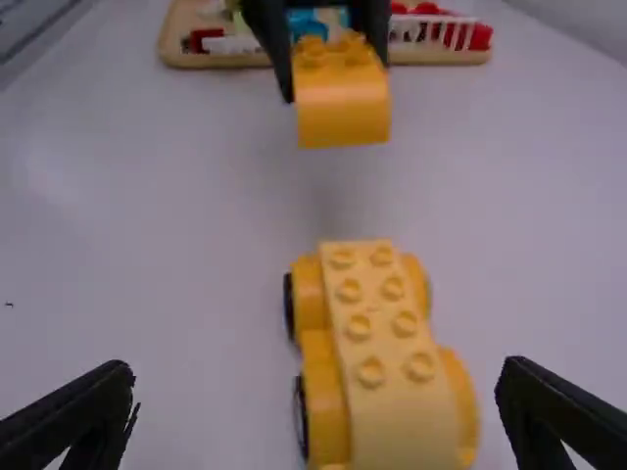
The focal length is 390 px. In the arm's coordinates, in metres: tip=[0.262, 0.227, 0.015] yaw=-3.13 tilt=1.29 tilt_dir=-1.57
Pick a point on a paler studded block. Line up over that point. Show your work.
Paler studded block: at (404, 424)
Spot straight below the gripper: (313, 431)
Offset right in the image ≈ 0.027 m
Offset up in the image ≈ 0.000 m
Image right, in the arm's axes = (cos(yaw), sin(yaw)) = (cos(-3.13), sin(-3.13)) = (-1.000, -0.012)
Image up, in the arm's axes = (-sin(yaw), cos(yaw)) = (0.012, -1.000)
Move = offset right · image right + offset up · image up = 0.027 · (-1.000, -0.012) + 0.000 · (0.012, -1.000) = (-0.027, 0.000) m
New position = tip + move = (0.262, 0.227) + (-0.027, 0.000) = (0.235, 0.227) m
Length of the move = √((-0.027)² + 0.000²) = 0.027 m
Lined up already (within 0.02 m)? 0.027 ≥ 0.02, so no
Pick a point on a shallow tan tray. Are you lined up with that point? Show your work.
Shallow tan tray: at (220, 61)
Spot straight below the gripper: (313, 431)
Offset right in the image ≈ -0.094 m
Offset up in the image ≈ 0.354 m
Image right, in the arm's axes = (cos(yaw), sin(yaw)) = (cos(-3.13), sin(-3.13)) = (-1.000, -0.012)
Image up, in the arm's axes = (-sin(yaw), cos(yaw)) = (0.012, -1.000)
Move = offset right · image right + offset up · image up = -0.094 · (-1.000, -0.012) + 0.354 · (0.012, -1.000) = (0.098, -0.353) m
New position = tip + move = (0.262, 0.227) + (0.098, -0.353) = (0.360, -0.126) m
Length of the move = √(0.098² + (-0.353)²) = 0.366 m
Lined up (within 0.02 m)? 0.366 ≥ 0.02, so no
